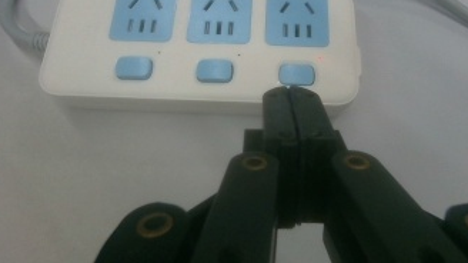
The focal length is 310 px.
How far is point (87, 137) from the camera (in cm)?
17.9
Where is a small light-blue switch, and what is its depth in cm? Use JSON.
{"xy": [296, 73], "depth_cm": 16.2}
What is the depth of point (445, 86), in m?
0.192
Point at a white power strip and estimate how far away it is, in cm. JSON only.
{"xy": [201, 49], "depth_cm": 16.6}
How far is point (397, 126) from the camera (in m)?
0.183
